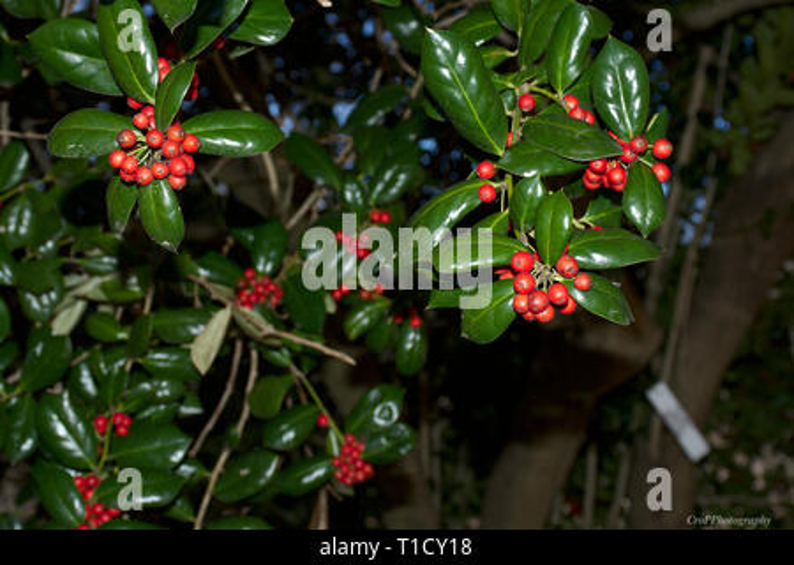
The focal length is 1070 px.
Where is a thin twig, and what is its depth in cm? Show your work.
Position in the image: (223, 399)
Opposite edges: (194, 456), (242, 341)
Size in pixels = sqrt((242 - 194)**2 + (456 - 341)**2) = 125 px
True size ~ 9.1 cm
Distance = focal length * true size / size in pixels = 1070 * 9.1 / 125 = 77.9 cm
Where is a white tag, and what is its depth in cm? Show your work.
Position in the image: (678, 421)
Opposite edges: (653, 385), (703, 456)
Size in pixels = sqrt((703 - 653)**2 + (456 - 385)**2) = 87 px
True size ~ 9.3 cm
Distance = focal length * true size / size in pixels = 1070 * 9.3 / 87 = 114.4 cm
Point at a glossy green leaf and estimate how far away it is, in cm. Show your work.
Position in the image: (464, 89)
Opposite edges: (431, 30), (500, 154)
Size in pixels = sqrt((500 - 431)**2 + (154 - 30)**2) = 142 px
True size ~ 7.0 cm
Distance = focal length * true size / size in pixels = 1070 * 7.0 / 142 = 52.7 cm
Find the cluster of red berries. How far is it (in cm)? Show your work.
Position in the image: (537, 295)
Opposite edges: (500, 278), (590, 288)
Size in pixels = sqrt((590 - 500)**2 + (288 - 278)**2) = 91 px
True size ~ 4.4 cm
Distance = focal length * true size / size in pixels = 1070 * 4.4 / 91 = 51.7 cm
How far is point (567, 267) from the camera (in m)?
0.522
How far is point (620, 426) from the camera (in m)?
1.486
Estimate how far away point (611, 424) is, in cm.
149.1
